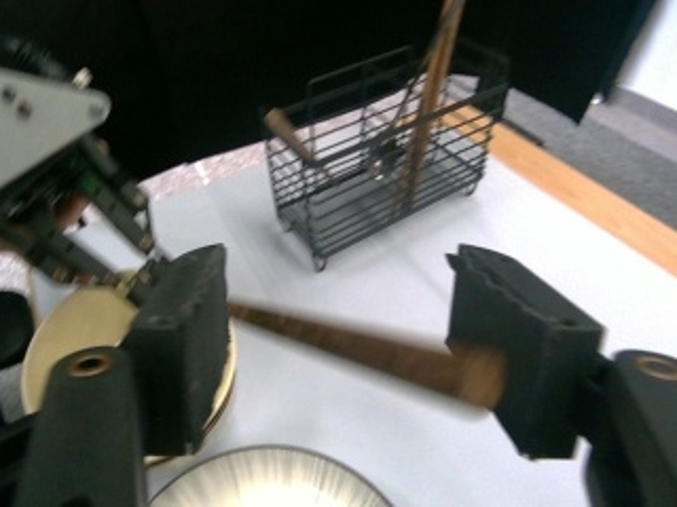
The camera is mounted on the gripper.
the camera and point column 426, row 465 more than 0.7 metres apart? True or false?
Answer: False
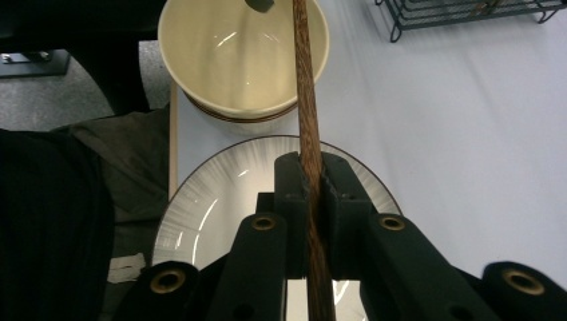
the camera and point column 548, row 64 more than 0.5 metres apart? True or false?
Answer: False
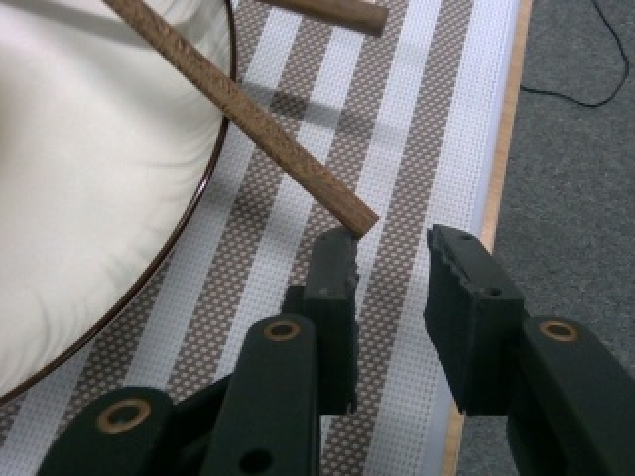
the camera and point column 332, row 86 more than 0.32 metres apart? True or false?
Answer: False
